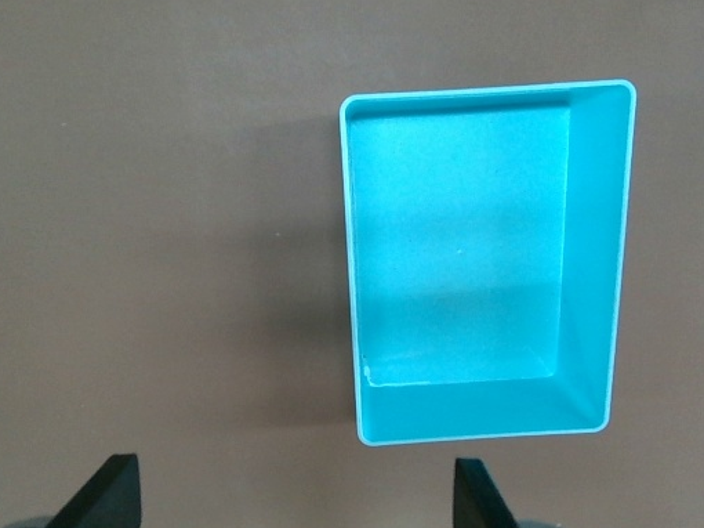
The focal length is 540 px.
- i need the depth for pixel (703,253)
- 577 millimetres
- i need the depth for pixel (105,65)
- 512 millimetres
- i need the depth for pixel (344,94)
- 527 millimetres
